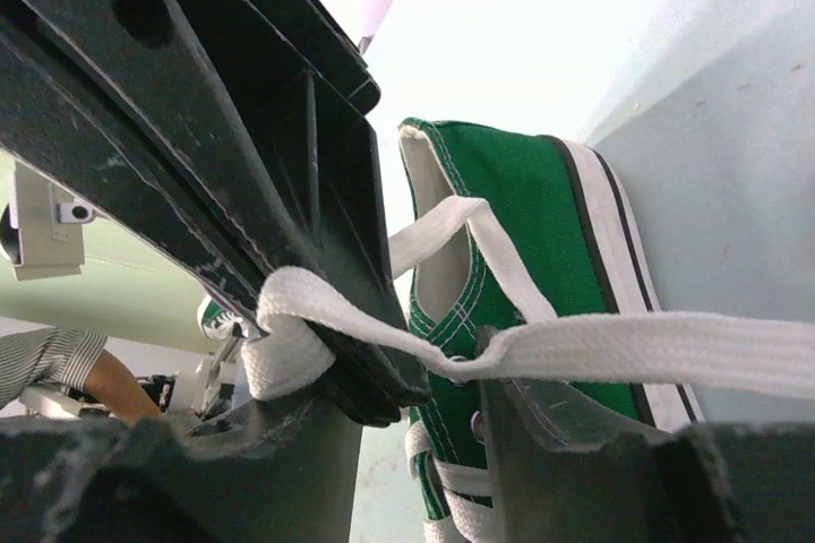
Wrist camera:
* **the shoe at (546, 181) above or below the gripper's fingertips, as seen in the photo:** Above.
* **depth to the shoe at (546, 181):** 18 centimetres.
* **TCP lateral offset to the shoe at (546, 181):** 5 centimetres right.
